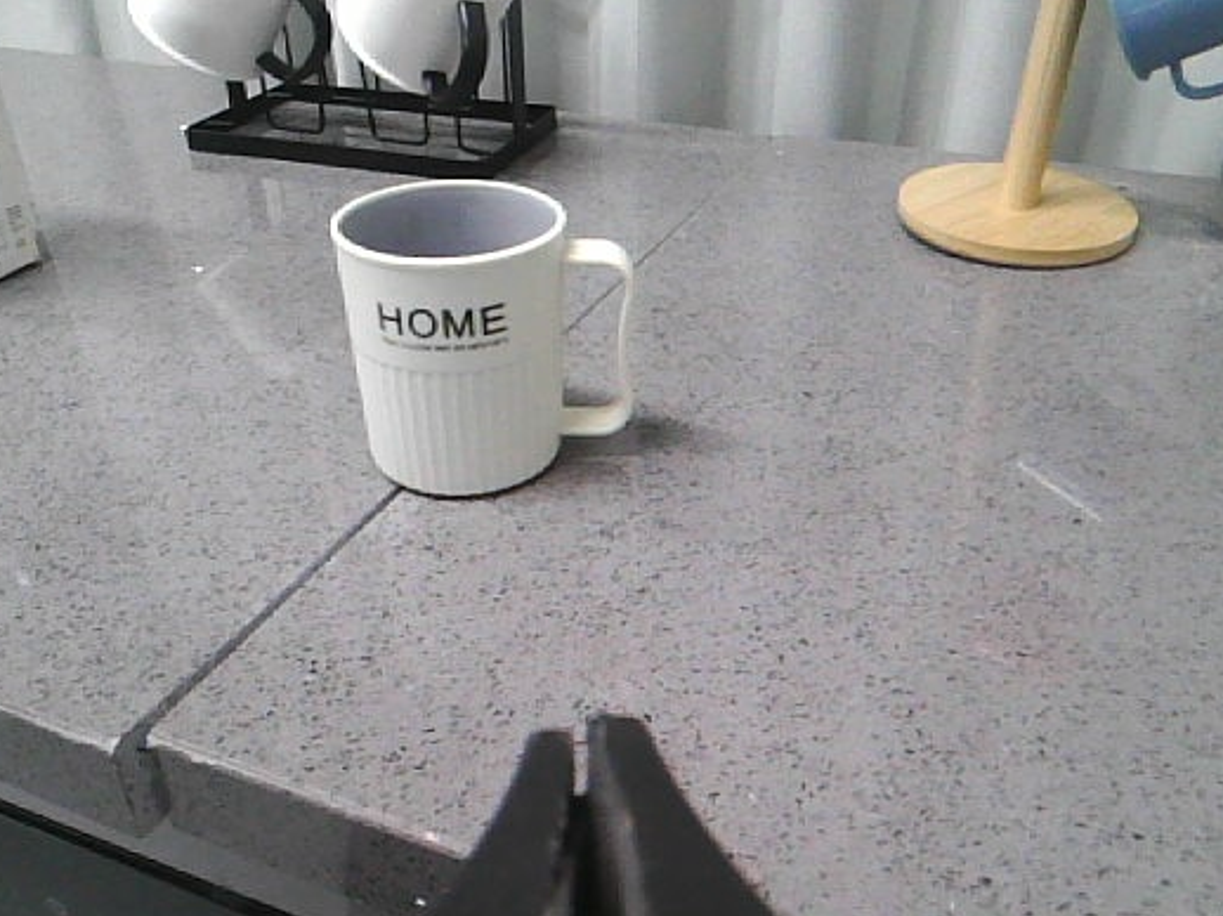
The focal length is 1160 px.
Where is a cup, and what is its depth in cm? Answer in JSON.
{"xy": [454, 265], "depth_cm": 38.3}
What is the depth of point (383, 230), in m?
0.433
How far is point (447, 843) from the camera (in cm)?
30.5
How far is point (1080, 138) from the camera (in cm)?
75.8
